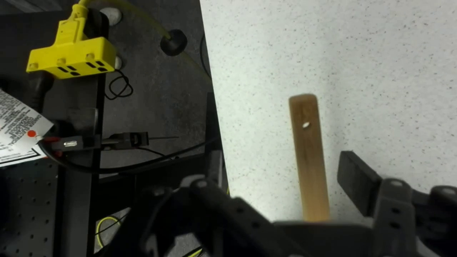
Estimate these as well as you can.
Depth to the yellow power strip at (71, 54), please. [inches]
12.2in from the camera.
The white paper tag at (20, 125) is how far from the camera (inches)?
The white paper tag at (20, 125) sits about 11.5in away.
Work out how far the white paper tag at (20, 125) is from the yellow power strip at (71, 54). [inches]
approx 3.8in
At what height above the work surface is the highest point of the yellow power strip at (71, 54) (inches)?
Its top is 1.7in up.
